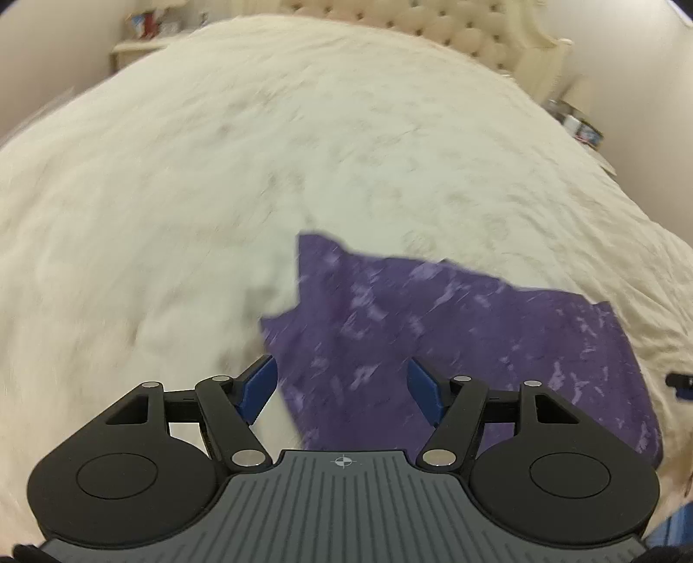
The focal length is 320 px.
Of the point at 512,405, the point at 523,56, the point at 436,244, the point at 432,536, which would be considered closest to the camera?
the point at 432,536

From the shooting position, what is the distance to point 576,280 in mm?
401

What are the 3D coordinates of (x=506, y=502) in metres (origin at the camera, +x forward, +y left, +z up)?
(0.047, -0.032, -0.042)

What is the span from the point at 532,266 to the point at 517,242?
0.05m

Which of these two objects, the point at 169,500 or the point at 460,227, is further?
the point at 460,227

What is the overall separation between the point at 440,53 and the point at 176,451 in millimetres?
1602

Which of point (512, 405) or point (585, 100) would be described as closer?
point (512, 405)

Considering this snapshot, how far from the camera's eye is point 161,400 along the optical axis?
0.08m

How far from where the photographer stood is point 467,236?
39.9 cm

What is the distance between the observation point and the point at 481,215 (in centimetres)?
44.5

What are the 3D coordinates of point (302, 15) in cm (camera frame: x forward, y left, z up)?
(110.5, 19.4, 131.0)

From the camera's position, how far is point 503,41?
1168 millimetres

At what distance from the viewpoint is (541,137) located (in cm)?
80.0

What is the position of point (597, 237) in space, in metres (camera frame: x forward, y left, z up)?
(0.480, -0.499, 0.104)

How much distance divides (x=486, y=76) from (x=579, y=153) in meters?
0.57

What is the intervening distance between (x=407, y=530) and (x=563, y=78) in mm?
2187

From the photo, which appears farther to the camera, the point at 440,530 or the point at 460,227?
the point at 460,227

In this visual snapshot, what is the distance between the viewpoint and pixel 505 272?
37.9 cm

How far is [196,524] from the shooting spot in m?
0.04

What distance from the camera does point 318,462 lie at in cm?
6.4

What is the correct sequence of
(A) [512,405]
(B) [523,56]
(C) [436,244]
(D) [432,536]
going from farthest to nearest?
(B) [523,56] > (C) [436,244] > (A) [512,405] > (D) [432,536]

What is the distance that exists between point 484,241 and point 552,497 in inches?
16.08

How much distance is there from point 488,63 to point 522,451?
1911mm
